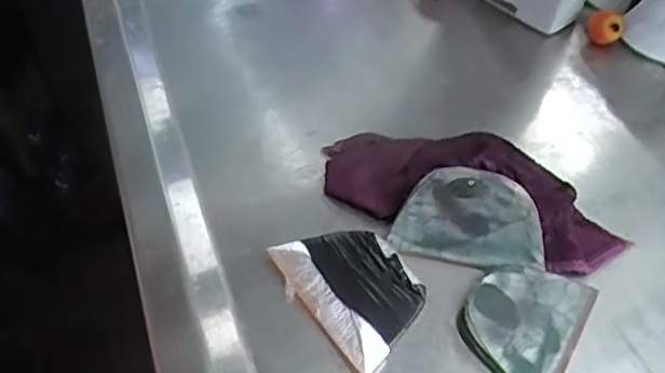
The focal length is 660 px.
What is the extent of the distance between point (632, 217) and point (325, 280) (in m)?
0.202

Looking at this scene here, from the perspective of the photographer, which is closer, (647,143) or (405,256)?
(405,256)

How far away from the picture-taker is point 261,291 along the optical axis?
35.8cm

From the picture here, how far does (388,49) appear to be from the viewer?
0.625 m

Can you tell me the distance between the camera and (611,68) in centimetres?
52.7

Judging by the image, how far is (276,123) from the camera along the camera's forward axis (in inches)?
17.31

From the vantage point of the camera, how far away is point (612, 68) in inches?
20.73

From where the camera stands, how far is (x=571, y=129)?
471mm

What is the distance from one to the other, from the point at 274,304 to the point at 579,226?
18.3cm

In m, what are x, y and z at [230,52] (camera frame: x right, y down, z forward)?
(-0.095, -0.125, 0.617)

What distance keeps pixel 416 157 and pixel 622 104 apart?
0.634 feet

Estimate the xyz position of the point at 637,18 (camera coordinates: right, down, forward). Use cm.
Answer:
(25.1, -13.8, 54.5)

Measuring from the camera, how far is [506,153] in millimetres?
408

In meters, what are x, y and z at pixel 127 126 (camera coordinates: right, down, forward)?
(-0.194, -0.057, 0.627)

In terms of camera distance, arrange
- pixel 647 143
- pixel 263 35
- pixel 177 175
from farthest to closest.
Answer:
pixel 177 175
pixel 263 35
pixel 647 143

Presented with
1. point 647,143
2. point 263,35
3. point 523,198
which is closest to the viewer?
point 523,198

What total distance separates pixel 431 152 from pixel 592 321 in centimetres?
13.5

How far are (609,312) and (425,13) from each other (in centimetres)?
33.8

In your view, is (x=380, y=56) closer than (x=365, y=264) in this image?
No

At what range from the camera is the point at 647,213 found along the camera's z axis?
0.417 metres

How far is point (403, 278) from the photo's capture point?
13.94 inches

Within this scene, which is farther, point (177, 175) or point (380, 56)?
point (177, 175)

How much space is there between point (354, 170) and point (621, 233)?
0.167m
